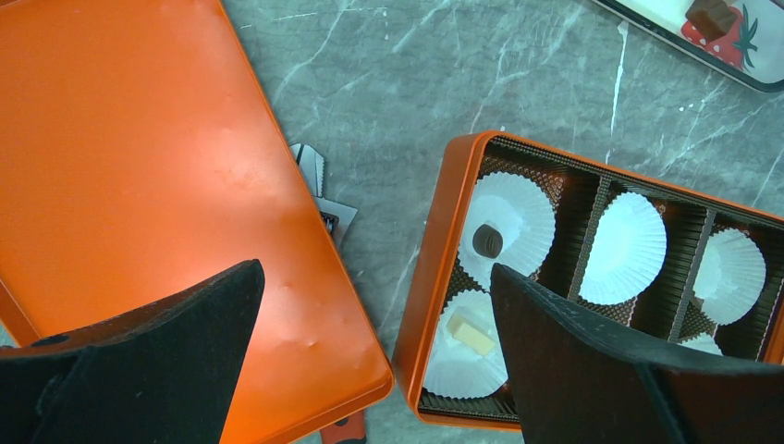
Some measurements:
If the arm on the image's right takes whichever of the two is further right, which does it take, the orange lid or the white pleated paper cup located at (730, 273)?
A: the white pleated paper cup
B: the orange lid
A
Does the white pleated paper cup sit sideways between the orange lid and the image's right edge?
A: no
B: yes
B
If fog creeps into the image from the bottom edge, which of the white pleated paper cup or the orange lid is swallowed first?
A: the orange lid
B: the white pleated paper cup
B
